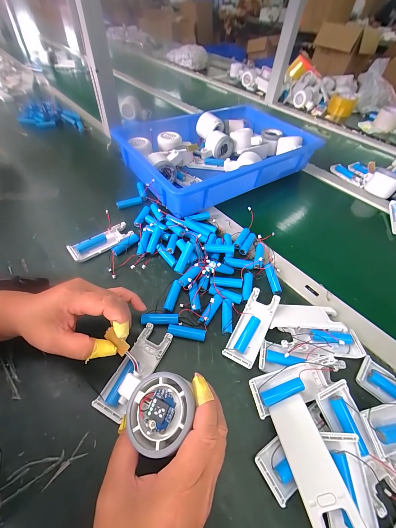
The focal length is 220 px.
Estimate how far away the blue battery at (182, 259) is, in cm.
35.0
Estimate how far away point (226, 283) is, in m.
0.341
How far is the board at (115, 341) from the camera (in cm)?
23.6
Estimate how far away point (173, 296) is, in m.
0.320
